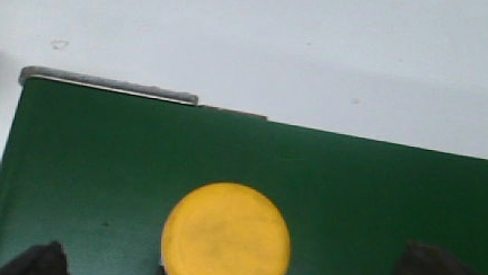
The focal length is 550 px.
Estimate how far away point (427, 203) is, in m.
0.25
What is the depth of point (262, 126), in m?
0.25
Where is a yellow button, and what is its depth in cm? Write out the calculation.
Pixel: (225, 236)
Endpoints: (161, 247), (290, 247)
Apparent size = 290 - 161 = 129 px
Physical size ~ 3.7 cm
Depth = focal length * physical size / apparent size = 550 * 3.7 / 129 = 15.8 cm
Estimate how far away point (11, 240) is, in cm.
22.3
